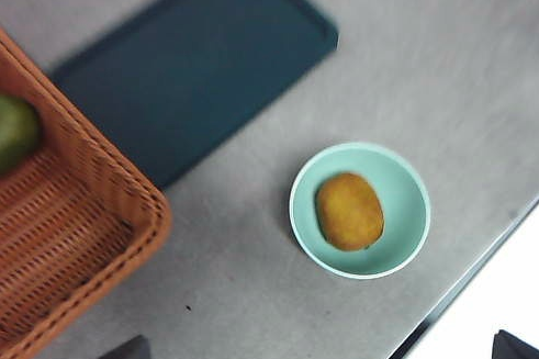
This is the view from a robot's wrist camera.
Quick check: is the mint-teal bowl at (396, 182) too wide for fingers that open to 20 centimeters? No.
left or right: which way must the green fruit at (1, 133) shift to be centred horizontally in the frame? right
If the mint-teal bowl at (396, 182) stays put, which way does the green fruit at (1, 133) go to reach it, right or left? right
